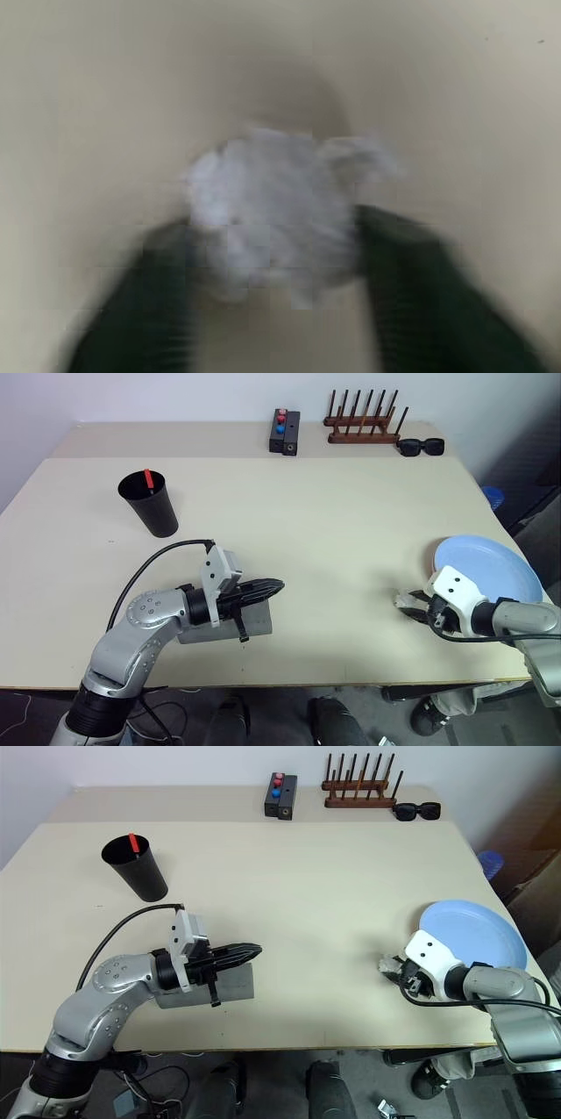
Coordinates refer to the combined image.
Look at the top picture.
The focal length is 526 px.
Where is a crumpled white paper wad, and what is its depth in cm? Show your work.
Position in the image: (270, 210)
Endpoints: (281, 287), (295, 134)
Apparent size = sqrt((295 - 281)**2 + (287 - 134)**2) = 154 px
Actual size ~ 2.7 cm
Depth = focal length * actual size / apparent size = 526 * 2.7 / 154 = 9.2 cm
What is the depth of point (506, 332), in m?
0.065
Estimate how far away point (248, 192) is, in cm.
9.1
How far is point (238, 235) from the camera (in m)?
0.089
